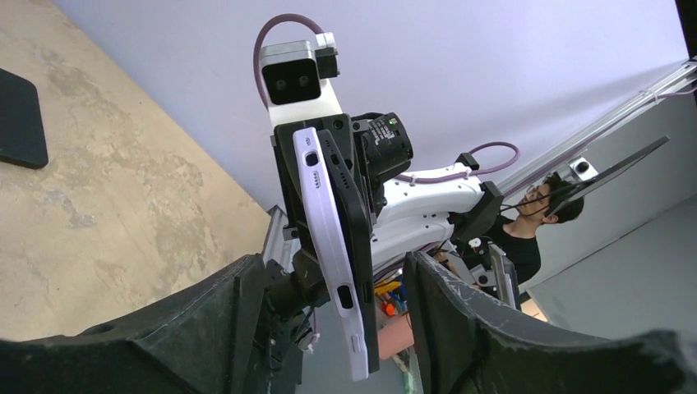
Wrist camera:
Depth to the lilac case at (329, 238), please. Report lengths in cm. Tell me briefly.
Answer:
Maybe 15.9 cm.
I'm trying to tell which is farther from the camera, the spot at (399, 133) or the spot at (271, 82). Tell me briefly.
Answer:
The spot at (399, 133) is more distant.
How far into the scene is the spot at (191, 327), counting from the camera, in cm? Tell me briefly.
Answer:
Somewhere near 8.4 cm.
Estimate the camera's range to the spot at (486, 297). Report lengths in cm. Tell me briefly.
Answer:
Looks like 9.5 cm.
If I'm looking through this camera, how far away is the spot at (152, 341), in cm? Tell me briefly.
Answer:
Close to 6.9 cm.
